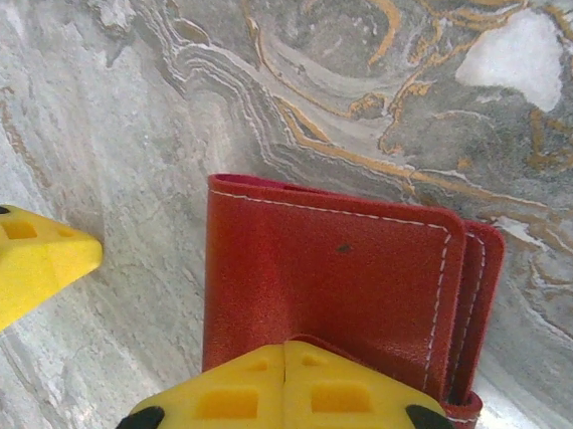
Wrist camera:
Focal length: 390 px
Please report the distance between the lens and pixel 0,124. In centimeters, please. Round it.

Close to 19 centimeters.

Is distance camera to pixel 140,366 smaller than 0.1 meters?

no

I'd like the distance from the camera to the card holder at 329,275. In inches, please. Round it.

The card holder at 329,275 sits about 4 inches away.

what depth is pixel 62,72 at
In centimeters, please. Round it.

Roughly 16 centimeters from the viewpoint.

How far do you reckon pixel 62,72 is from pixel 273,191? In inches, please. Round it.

It's about 5 inches.

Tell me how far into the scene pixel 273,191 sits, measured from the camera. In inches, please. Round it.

Close to 4 inches.

